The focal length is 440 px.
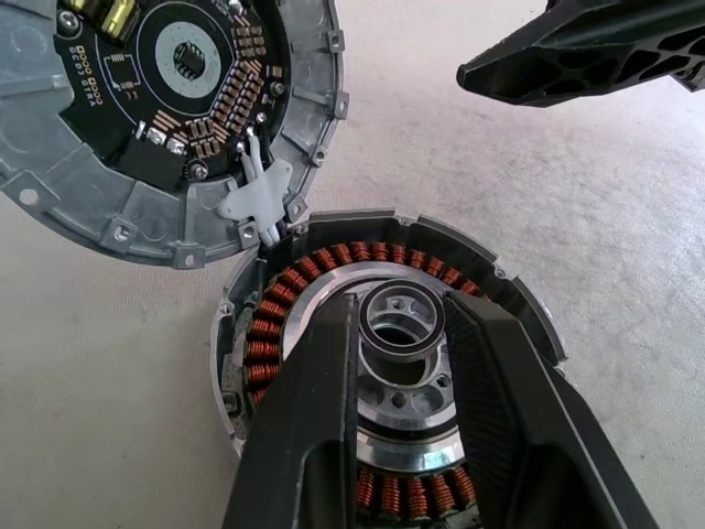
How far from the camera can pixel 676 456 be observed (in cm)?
13.0

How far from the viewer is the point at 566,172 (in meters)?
0.21

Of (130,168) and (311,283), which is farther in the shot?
(311,283)

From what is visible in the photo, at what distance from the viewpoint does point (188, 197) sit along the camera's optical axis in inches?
3.68

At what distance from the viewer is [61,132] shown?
73mm

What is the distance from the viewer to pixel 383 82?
0.23 meters

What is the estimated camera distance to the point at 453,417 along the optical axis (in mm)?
98

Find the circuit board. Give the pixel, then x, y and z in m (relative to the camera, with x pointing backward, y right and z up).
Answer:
(188, 55), at (-0.088, -0.034, 0.044)

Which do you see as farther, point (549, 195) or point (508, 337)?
point (549, 195)

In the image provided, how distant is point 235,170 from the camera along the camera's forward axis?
4.02 inches

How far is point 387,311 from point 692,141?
26.4cm

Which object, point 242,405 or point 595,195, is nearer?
point 242,405

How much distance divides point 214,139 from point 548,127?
20.0 centimetres

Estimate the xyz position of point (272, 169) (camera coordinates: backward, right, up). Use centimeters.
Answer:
(-10.6, -2.0, 2.4)

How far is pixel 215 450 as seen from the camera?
0.348 ft

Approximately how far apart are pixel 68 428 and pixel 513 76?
0.14m

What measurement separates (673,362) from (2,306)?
21.4 cm

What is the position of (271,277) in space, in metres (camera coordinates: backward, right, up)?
(-0.116, -0.022, -0.003)
